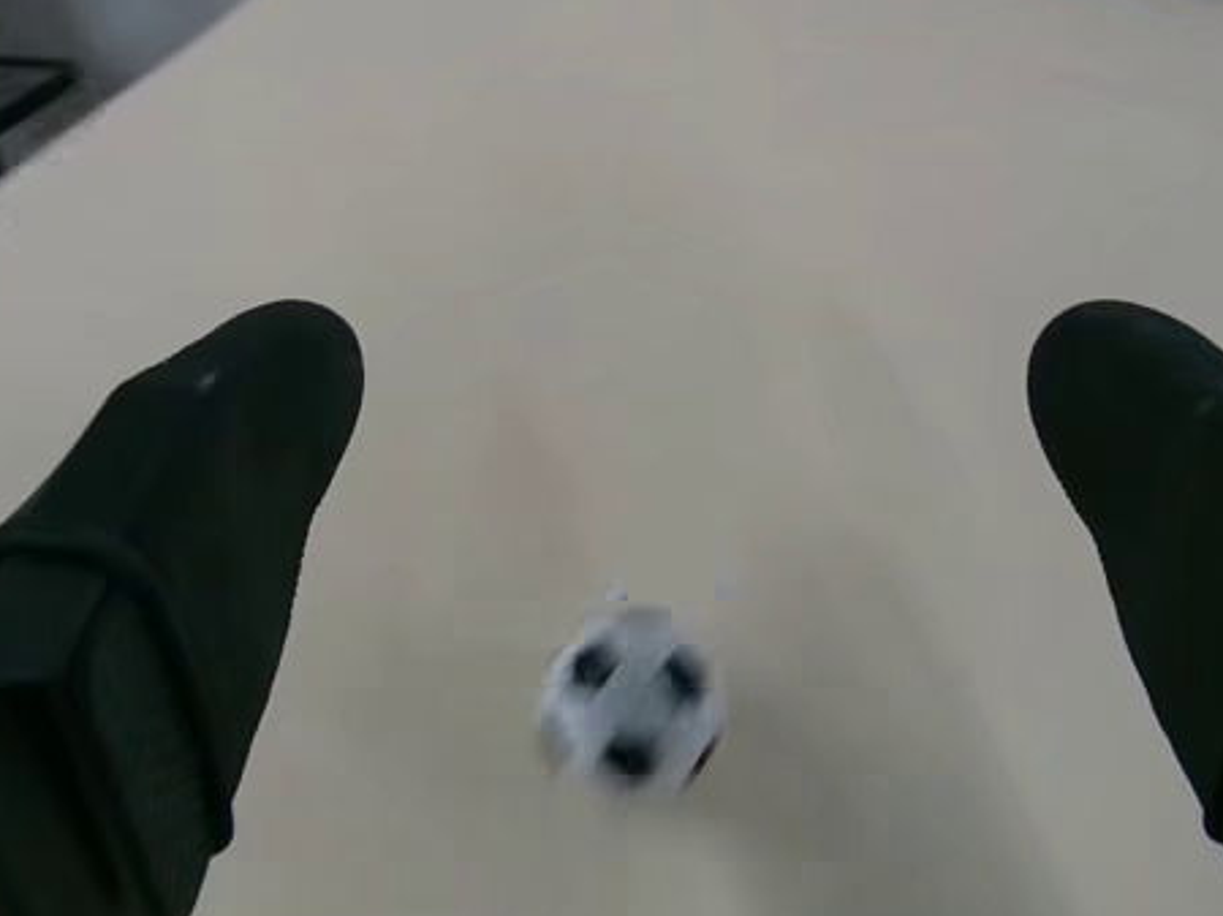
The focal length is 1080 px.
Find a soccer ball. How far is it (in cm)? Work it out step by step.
Position in the image: (629, 702)
Endpoints: (597, 786), (673, 617)
Size in pixels = √((673 − 597)² + (786 − 617)²) = 185 px
True size ≈ 2.6 cm
Distance = focal length × true size / size in pixels = 1080 × 2.6 / 185 = 15.2 cm
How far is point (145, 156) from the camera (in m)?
0.253
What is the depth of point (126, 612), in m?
0.062
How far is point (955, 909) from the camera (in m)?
0.125
